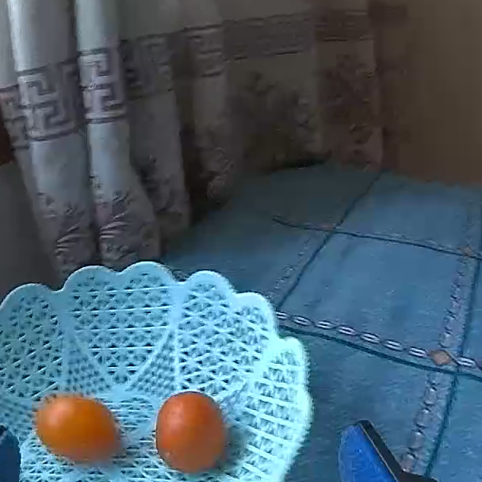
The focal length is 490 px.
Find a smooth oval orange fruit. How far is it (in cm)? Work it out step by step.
Location: (190, 428)
Edge pixels: (190, 391), (190, 472)
Span in pixels = 472 − 391 = 81 px
True span ≈ 3.8 cm
Distance from the camera = focal length × true span / span in pixels = 490 × 3.8 / 81 = 23.0 cm
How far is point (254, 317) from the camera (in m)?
0.25
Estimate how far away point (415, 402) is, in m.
0.24
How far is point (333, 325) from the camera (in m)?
0.30
